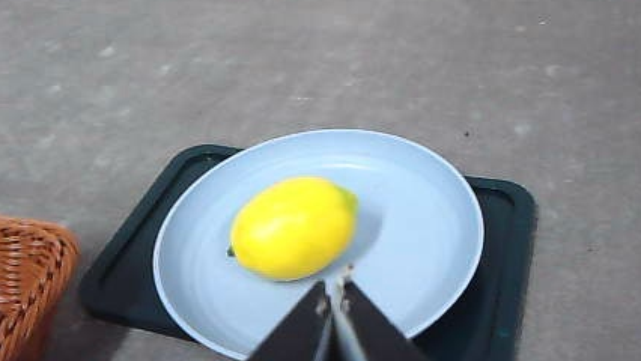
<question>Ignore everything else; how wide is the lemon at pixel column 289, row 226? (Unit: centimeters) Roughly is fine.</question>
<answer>Approximately 6 centimeters</answer>
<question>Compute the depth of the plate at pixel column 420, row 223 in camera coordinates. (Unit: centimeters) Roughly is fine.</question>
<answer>Approximately 43 centimeters</answer>
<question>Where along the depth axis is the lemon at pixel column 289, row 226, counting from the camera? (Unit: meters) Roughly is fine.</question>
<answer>Approximately 0.38 meters</answer>
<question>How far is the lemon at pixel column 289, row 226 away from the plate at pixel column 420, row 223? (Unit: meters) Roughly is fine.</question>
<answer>Approximately 0.09 meters</answer>
